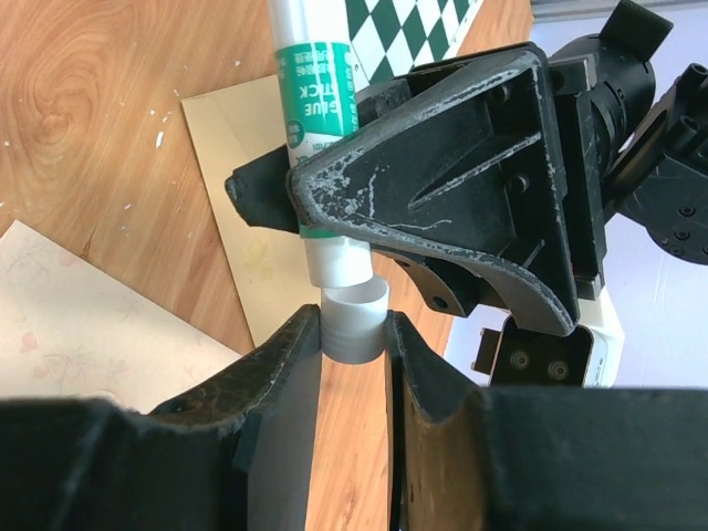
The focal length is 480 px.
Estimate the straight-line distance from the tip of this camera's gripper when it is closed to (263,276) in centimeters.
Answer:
18.5

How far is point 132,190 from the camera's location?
238 millimetres

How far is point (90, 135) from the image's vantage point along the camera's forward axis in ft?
0.710

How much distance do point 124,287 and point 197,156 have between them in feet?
0.264

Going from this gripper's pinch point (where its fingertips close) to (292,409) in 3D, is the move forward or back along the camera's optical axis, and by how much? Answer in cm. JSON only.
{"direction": "back", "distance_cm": 5.2}

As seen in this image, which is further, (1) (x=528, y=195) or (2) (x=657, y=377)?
(2) (x=657, y=377)

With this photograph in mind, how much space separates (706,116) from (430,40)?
0.326 metres

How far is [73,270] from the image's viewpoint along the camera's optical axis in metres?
0.219

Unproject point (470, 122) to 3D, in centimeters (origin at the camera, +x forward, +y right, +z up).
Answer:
(13.9, 3.5, 4.2)

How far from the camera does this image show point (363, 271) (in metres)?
0.129

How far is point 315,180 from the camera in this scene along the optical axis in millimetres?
106

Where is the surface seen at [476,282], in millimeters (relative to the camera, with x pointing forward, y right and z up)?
(200, 52, -7)

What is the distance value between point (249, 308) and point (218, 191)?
0.081 m

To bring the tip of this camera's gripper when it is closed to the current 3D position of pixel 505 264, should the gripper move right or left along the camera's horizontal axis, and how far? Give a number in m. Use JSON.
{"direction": "right", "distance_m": 0.047}

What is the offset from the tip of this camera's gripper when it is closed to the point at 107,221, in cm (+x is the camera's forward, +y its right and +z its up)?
(8.1, -11.7, 3.8)

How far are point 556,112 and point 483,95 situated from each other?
0.026 meters

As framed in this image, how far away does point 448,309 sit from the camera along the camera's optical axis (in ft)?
0.674

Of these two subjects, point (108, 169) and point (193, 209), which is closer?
point (108, 169)

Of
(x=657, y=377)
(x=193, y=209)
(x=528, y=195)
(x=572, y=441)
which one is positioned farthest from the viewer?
(x=657, y=377)

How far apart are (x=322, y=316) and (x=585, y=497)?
4.31 inches

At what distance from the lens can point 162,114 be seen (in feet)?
0.800

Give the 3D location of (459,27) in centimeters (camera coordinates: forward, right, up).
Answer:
(51.8, 11.7, 26.5)

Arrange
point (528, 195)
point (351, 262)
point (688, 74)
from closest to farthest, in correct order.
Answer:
1. point (351, 262)
2. point (528, 195)
3. point (688, 74)

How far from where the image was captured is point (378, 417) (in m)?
0.509

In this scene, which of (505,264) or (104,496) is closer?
(104,496)

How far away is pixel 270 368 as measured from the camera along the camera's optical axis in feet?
0.319

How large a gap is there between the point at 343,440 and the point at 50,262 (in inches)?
12.60
